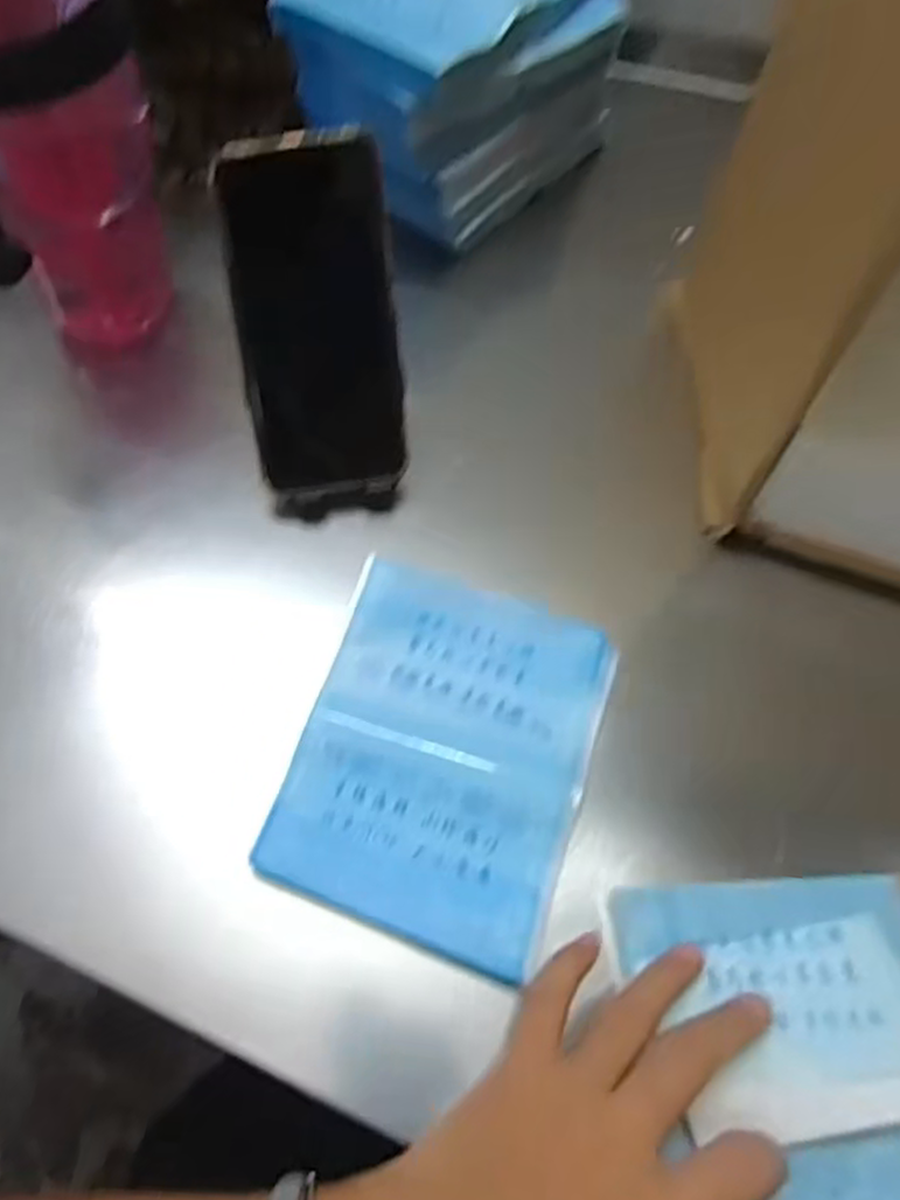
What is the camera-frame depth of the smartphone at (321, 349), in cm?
39.5
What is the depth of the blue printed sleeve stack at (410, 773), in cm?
36.7
